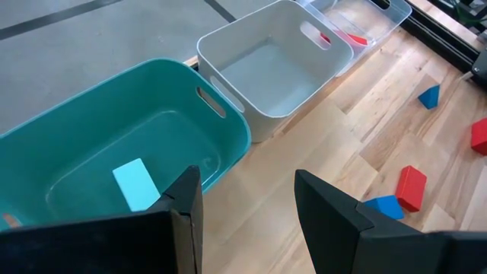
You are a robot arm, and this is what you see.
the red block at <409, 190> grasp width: 35 mm.
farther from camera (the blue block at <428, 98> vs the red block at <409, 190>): The blue block.
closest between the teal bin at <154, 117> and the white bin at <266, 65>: The teal bin.
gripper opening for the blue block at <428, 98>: 33 mm.
